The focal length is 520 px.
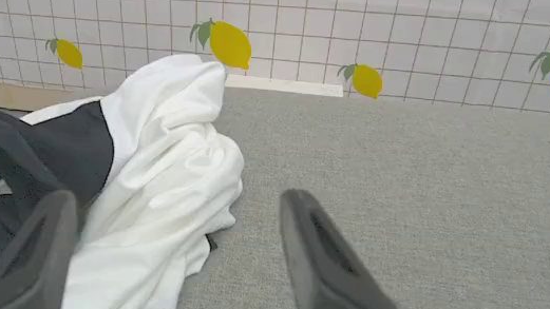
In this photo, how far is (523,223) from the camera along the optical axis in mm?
348

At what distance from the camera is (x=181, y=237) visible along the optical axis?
0.258 metres

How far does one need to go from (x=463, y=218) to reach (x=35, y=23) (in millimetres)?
916

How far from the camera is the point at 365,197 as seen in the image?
1.165 feet

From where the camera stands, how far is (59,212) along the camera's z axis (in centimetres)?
9.3

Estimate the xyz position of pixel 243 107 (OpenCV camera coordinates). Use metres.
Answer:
(-0.029, -0.043, 0.460)

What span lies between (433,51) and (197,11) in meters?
0.413

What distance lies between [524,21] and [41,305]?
98.0cm

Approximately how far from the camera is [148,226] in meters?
0.251

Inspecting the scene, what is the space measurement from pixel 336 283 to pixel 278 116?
365 mm

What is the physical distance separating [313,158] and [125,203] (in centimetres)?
16.7

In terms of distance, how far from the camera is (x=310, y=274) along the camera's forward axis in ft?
0.293

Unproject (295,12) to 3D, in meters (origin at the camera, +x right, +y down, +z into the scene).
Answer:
(0.030, -0.250, 0.938)

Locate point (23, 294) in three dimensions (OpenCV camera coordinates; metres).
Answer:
(-0.039, 0.022, 0.074)

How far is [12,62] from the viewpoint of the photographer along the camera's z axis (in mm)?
1023

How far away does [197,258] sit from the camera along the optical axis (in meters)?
0.286

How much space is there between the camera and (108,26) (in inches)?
38.15
